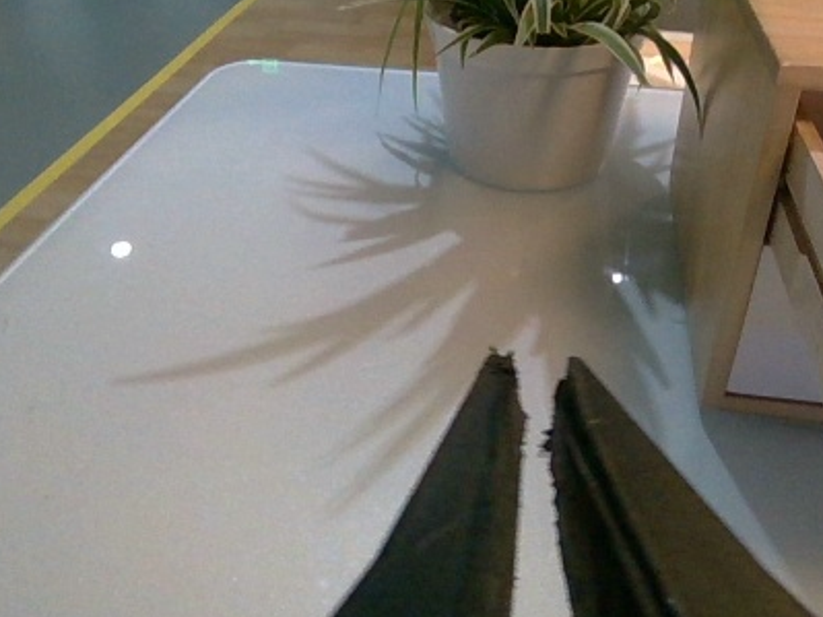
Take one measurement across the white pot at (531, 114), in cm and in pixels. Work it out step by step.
Physical size ≈ 14.1 cm
Edge pixels: (442, 99), (615, 127)
Size in the image = √((615 - 442)² + (127 - 99)²) = 175 px
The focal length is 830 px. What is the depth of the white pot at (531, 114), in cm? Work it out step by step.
Depth = focal length · physical size / size in the image = 830 · 14.1 / 175 = 66.9 cm
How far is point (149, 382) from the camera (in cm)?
48.8
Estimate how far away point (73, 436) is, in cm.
45.2
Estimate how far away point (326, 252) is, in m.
0.60
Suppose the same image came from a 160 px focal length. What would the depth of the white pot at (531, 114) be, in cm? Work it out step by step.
Depth = focal length · physical size / size in the image = 160 · 14.1 / 175 = 12.9 cm
